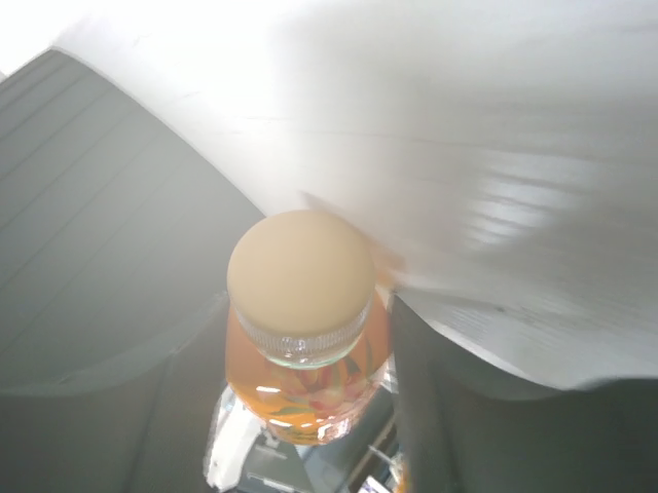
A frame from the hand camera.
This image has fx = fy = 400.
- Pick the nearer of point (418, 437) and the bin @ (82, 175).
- Point (418, 437).
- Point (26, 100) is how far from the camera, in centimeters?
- 16.1 centimeters.
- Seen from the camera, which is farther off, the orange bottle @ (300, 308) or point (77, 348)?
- Point (77, 348).
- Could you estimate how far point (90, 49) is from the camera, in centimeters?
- 14.8 centimeters.
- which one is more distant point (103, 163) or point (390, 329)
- Point (103, 163).
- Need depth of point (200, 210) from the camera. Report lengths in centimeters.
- 16.8 centimeters.
